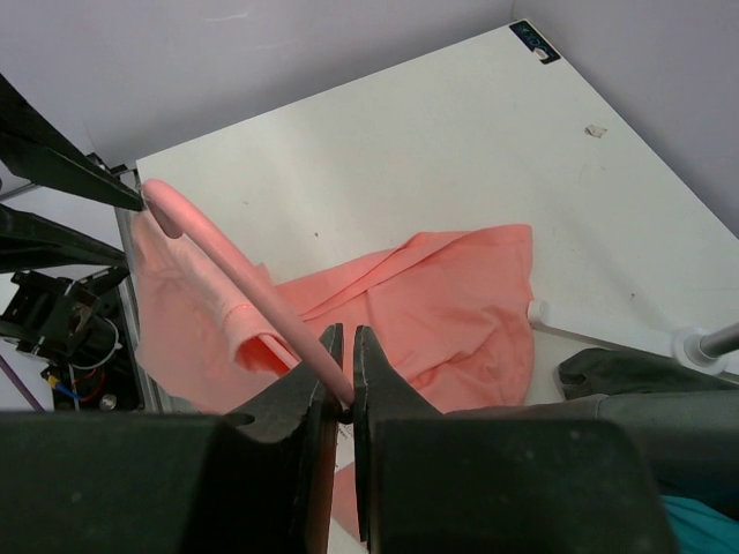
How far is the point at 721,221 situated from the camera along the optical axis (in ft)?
1.957

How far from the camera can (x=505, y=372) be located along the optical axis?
1.683 ft

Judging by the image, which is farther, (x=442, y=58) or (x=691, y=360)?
(x=442, y=58)

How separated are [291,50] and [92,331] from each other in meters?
0.491

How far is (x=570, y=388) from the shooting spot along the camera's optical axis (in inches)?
19.34

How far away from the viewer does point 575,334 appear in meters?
0.520

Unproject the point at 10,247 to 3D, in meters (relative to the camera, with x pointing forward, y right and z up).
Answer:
(0.244, -0.196, 0.020)

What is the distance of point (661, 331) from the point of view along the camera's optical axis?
513mm

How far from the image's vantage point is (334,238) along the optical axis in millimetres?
613

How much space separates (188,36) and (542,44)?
0.557 meters

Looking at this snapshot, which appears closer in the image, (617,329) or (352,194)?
(617,329)

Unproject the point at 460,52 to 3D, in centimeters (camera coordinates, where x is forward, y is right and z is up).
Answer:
(75.4, 15.2, 38.8)

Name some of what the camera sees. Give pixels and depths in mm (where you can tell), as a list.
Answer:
- dark grey shirt (612, 371): 503 mm
- pink rod (231, 271)

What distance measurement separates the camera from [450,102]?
2.320ft

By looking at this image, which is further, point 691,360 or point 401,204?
point 401,204

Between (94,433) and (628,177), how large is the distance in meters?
0.724

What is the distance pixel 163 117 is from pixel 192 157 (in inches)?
3.16

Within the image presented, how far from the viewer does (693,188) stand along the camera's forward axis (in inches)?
24.32
